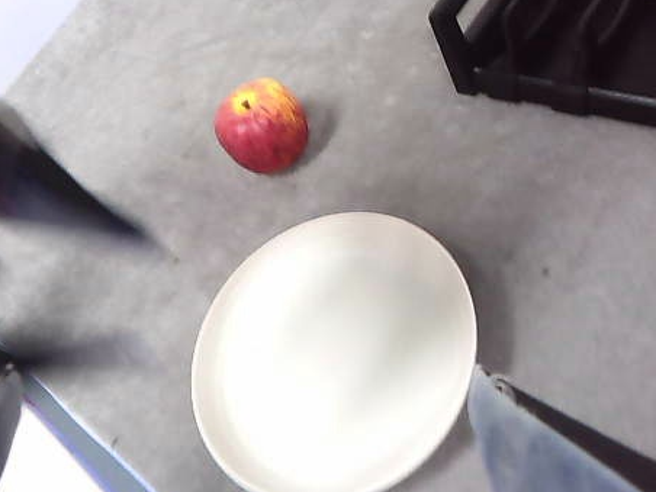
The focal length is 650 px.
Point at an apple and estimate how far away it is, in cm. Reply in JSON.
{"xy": [260, 122], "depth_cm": 51.5}
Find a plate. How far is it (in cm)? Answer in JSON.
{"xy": [334, 360], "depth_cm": 44.2}
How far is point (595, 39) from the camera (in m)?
0.423
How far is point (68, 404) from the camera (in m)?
0.543
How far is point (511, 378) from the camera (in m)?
0.382
